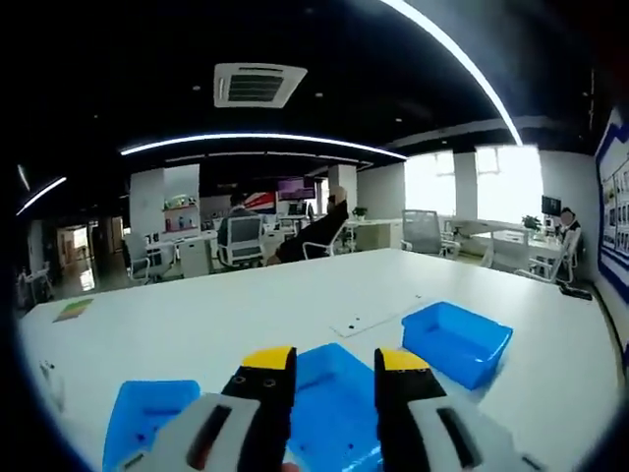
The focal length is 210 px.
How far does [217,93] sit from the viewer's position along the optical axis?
1.508 metres

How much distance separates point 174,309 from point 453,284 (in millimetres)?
836

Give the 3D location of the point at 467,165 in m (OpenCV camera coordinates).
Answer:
(3.015, -1.966, 3.465)

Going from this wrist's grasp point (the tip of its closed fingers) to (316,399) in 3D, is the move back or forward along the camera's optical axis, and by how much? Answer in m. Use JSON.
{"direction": "forward", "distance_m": 0.090}

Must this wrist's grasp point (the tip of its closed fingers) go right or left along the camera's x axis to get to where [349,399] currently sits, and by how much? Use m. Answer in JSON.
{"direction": "right", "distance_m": 0.028}

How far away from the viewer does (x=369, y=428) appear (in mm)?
165

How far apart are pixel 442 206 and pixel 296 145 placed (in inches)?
136.80

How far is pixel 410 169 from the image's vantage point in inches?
174.57

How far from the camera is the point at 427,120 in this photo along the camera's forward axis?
2732mm

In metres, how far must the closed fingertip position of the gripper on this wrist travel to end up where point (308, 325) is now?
0.299

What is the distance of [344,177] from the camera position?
15.373 ft

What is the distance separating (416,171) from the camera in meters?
4.342

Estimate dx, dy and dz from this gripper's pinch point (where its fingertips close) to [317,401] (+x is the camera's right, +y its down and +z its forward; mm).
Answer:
(-11, 130, 86)

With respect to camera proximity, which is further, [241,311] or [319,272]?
[319,272]

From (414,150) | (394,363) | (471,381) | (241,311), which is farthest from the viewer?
(414,150)

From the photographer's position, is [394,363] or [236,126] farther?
[236,126]

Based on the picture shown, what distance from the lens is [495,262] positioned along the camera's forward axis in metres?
1.560

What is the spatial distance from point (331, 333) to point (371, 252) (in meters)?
0.781

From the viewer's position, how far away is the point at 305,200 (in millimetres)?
3188

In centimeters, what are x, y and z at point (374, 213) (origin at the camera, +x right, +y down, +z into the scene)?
(115.3, -105.3, 505.2)

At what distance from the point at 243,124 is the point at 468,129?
388.8 centimetres

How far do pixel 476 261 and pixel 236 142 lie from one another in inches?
211.79

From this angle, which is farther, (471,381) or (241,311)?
(241,311)

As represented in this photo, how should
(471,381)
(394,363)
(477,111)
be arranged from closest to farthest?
(394,363)
(471,381)
(477,111)

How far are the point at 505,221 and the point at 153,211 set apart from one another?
718.4 centimetres

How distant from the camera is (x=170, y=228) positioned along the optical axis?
2.790 m

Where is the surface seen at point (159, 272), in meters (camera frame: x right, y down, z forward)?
(-2.451, 0.245, 2.249)
